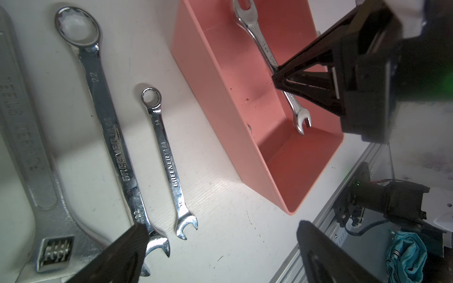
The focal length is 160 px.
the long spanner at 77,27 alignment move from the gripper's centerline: 134 mm to the left and 109 mm up
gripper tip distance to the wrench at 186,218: 123 mm
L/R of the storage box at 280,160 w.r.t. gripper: right
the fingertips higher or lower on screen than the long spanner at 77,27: lower
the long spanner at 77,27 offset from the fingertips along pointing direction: 111 mm
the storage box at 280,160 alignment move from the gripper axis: 93 mm to the right and 58 mm down
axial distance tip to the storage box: 156 mm
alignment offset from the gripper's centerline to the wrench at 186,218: 47 mm to the left and 86 mm down
